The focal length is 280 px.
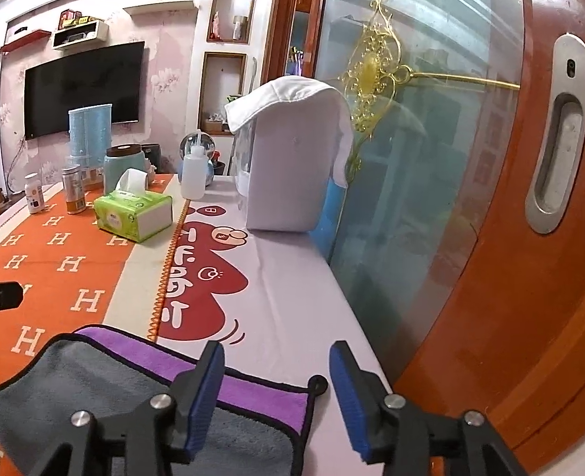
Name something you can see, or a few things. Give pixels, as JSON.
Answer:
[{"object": "glass sliding door", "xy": [436, 164]}]

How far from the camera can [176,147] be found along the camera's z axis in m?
1.892

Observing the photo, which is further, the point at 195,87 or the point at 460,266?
the point at 195,87

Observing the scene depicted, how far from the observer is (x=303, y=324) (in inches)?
13.47

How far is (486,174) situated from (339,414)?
273 millimetres

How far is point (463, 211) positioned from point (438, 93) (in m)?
0.144

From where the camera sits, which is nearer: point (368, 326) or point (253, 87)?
point (368, 326)

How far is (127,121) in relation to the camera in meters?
1.674

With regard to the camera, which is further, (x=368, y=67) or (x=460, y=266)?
(x=368, y=67)

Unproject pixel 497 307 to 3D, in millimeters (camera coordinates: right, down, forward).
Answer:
(169, 50, 180)

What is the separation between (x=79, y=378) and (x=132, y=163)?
1.598 ft

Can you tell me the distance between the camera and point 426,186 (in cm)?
31.6

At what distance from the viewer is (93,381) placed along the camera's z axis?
7.64 inches

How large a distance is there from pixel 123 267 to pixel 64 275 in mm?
104

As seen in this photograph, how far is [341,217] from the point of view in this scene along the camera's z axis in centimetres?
52.2

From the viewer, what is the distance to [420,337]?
295 mm

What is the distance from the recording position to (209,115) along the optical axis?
182.7 centimetres

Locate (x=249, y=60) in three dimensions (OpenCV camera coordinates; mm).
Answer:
(-274, -1243, 1657)
